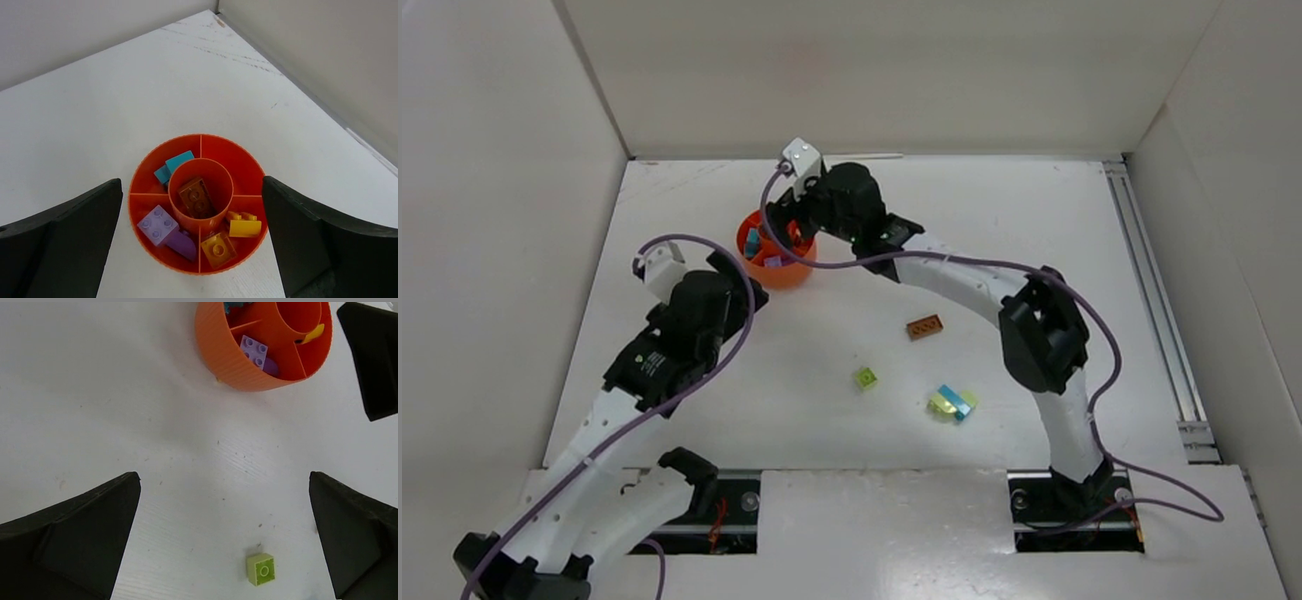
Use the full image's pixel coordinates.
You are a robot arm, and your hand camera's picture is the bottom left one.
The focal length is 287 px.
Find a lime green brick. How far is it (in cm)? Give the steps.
Pixel: (261, 568)
Edge pixels: (259, 553), (262, 584)
Size in the image = sqrt((262 - 259)**2 + (584 - 553)**2) = 31 px
Physical size ~ 3.9 cm
Depth = focal length * physical size / size in the image = 287 * 3.9 / 31 = 36.1 cm
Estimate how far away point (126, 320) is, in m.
0.313
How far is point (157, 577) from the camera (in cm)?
32.5
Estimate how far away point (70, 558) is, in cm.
8.9
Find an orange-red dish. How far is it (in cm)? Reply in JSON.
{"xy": [217, 348], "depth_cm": 30.0}
